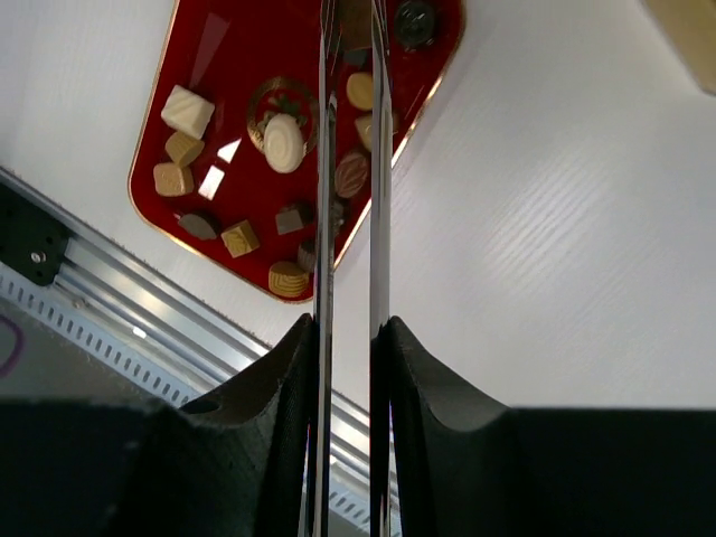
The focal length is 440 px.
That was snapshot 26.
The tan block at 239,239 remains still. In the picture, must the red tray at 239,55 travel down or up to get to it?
down
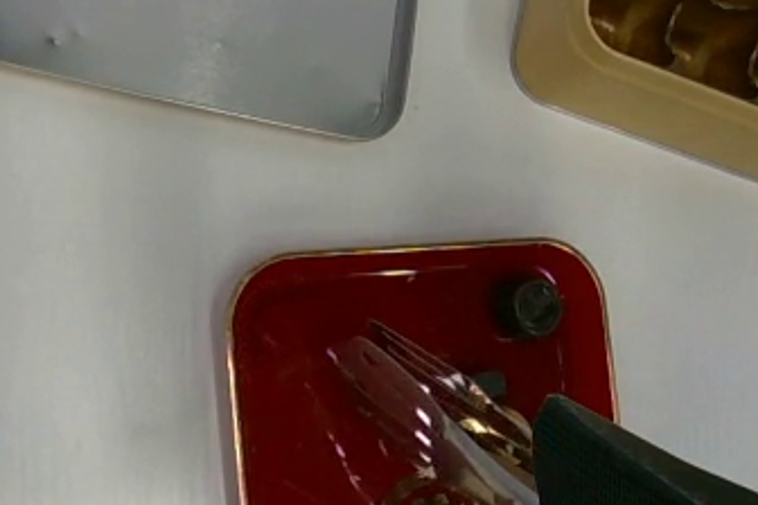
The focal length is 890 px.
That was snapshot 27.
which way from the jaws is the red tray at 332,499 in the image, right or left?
right
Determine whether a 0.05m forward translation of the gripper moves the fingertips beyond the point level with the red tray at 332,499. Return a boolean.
false
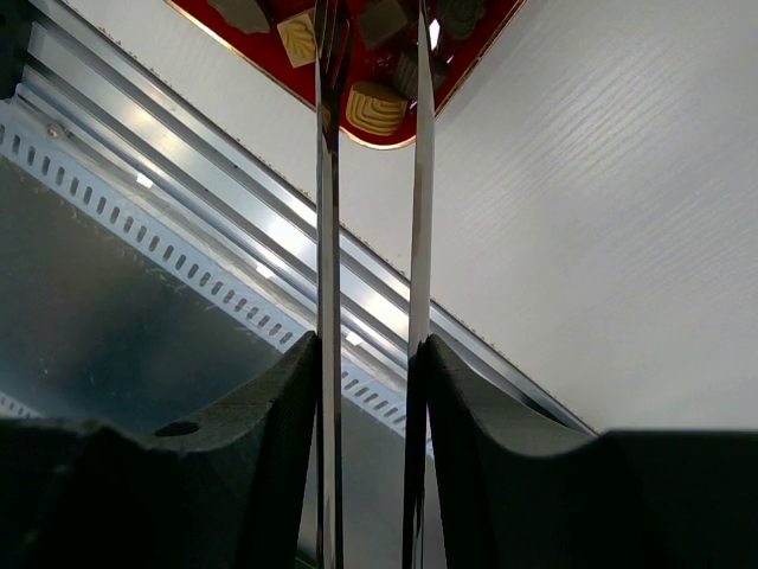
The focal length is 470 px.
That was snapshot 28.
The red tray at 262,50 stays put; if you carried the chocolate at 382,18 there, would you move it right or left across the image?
left
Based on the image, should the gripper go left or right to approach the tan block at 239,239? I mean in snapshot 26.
left
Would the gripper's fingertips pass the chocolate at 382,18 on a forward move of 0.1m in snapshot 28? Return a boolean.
false
